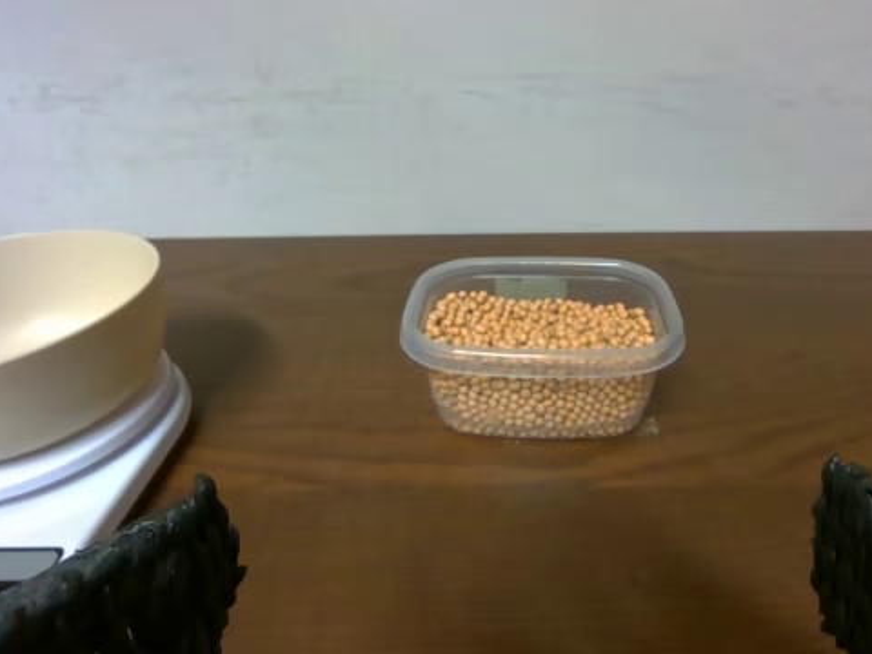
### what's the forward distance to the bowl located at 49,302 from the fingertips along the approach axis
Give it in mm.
264 mm.

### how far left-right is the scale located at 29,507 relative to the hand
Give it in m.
0.232 m left.

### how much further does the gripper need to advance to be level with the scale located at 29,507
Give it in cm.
14.5 cm.

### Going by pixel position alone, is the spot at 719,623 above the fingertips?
No.

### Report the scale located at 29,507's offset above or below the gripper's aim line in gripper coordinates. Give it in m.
0.126 m down.

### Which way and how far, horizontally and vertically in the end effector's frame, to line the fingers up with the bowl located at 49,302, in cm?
29.0 cm left, 6.8 cm down.

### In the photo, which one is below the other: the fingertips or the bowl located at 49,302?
The fingertips.

